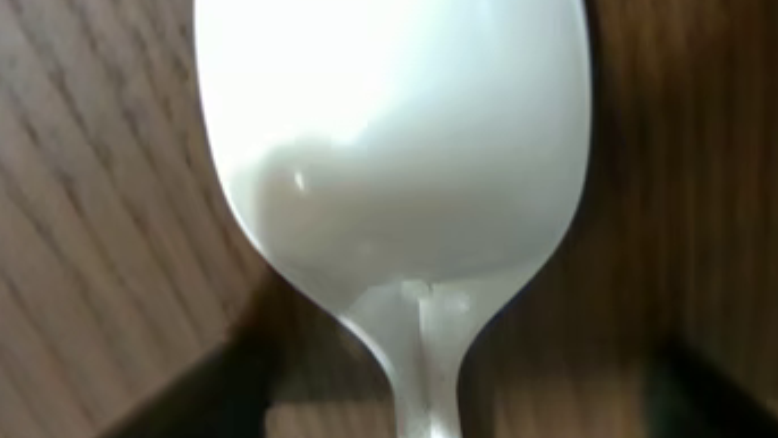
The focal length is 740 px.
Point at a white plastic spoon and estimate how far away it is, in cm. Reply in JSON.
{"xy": [391, 51], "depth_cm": 6.8}
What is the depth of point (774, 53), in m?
0.071
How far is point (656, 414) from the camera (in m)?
0.089
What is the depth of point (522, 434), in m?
0.103
